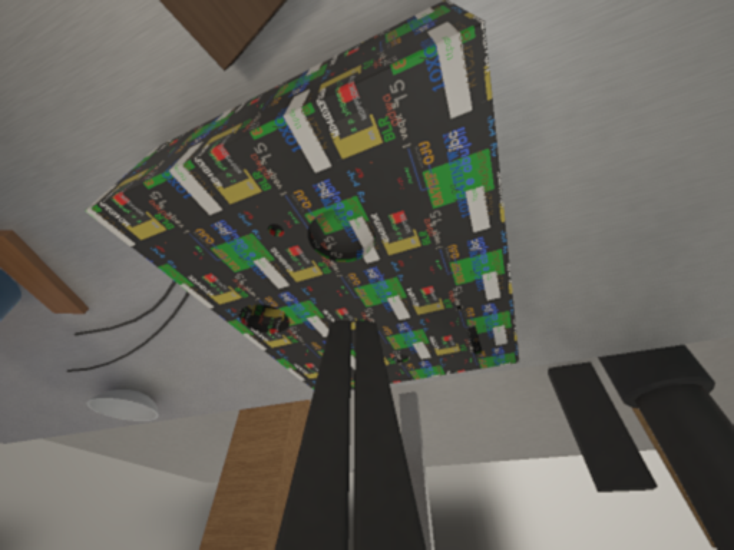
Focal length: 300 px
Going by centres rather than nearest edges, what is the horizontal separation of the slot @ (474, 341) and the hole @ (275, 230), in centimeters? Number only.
14

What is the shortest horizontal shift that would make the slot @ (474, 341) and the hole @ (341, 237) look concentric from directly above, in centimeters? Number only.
12

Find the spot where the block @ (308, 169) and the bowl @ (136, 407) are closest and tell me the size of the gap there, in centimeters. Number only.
29

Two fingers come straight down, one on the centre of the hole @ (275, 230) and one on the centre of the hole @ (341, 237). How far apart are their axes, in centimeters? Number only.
3

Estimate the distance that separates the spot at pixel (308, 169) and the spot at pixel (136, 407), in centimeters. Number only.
51

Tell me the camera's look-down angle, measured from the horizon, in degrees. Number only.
44

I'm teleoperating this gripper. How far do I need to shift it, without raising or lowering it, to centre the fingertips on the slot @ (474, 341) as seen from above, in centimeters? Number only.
11

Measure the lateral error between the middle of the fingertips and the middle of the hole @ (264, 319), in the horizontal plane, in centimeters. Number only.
8

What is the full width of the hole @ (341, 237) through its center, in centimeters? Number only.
3

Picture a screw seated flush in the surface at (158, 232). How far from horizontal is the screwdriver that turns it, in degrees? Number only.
90

